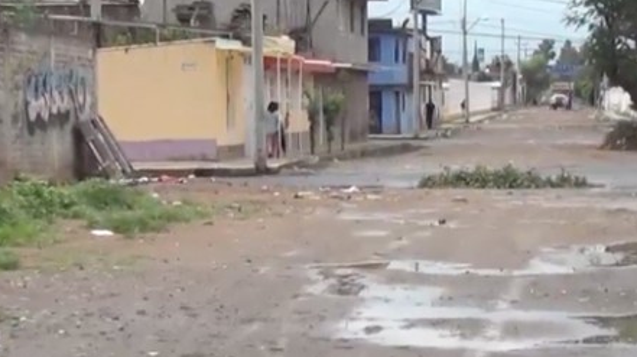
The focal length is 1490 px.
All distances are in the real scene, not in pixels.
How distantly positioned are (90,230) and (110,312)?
324 inches

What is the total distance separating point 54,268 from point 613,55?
152 feet

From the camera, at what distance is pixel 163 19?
65213 mm

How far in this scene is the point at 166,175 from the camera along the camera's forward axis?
37.9 m

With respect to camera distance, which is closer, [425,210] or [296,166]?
[425,210]

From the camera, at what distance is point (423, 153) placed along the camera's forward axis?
54.3 m

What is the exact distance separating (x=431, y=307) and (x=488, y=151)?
42281mm

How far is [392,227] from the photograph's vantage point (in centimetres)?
2189

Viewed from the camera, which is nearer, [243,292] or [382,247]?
[243,292]

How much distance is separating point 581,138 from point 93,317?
61.0 meters

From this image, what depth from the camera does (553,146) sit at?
195 ft

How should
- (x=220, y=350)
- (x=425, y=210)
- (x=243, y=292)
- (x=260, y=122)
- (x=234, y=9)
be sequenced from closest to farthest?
(x=220, y=350)
(x=243, y=292)
(x=425, y=210)
(x=260, y=122)
(x=234, y=9)

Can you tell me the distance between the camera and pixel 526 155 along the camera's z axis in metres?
51.0

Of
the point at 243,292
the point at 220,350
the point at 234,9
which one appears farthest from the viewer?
the point at 234,9

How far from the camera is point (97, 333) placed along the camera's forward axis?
37.9 feet

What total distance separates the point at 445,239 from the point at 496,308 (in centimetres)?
693

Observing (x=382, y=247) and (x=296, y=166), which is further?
(x=296, y=166)

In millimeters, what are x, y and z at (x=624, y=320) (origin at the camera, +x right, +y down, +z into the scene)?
(2528, 1168, 12173)

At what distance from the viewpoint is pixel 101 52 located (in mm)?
43034

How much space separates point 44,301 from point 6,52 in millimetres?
16339

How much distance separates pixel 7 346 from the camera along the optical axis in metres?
10.9

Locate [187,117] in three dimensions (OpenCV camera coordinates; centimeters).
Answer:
(-377, -174, 4365)

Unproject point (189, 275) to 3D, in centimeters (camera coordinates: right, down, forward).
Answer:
(-133, 101, 1562)
